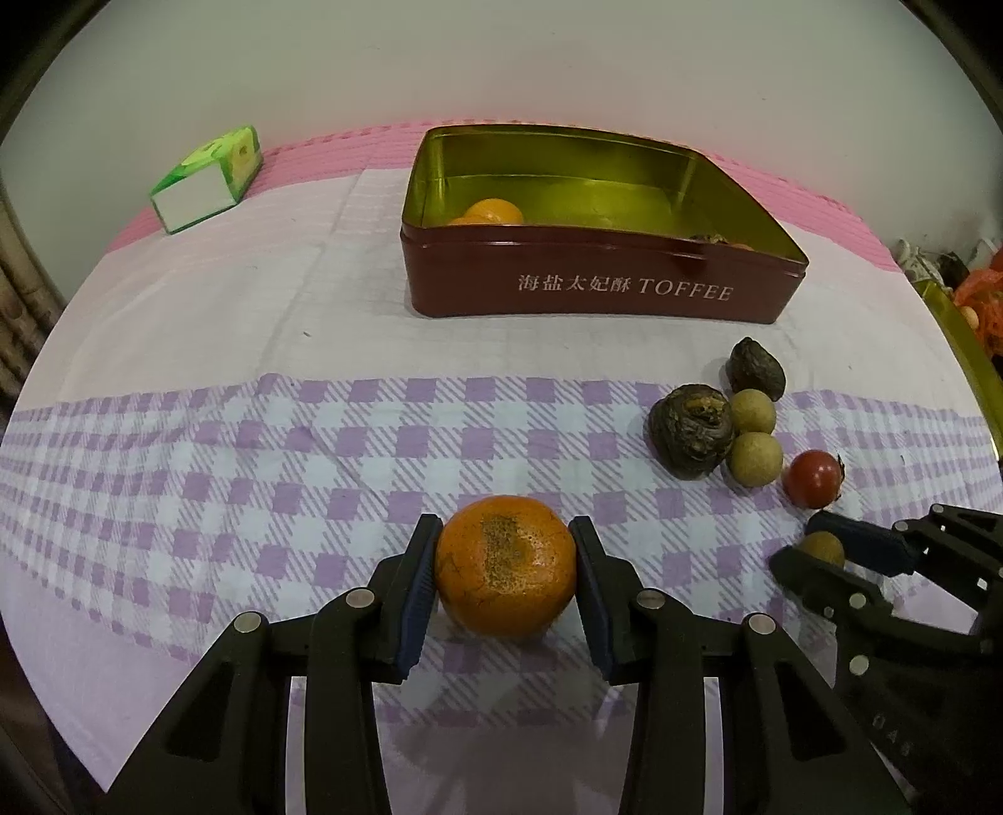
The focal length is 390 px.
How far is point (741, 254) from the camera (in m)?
0.158
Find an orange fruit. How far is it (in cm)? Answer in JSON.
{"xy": [503, 553], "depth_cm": 9.4}
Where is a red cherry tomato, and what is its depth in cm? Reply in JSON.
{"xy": [813, 479], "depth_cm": 12.6}
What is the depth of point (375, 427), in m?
0.153
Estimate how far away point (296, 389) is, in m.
0.160
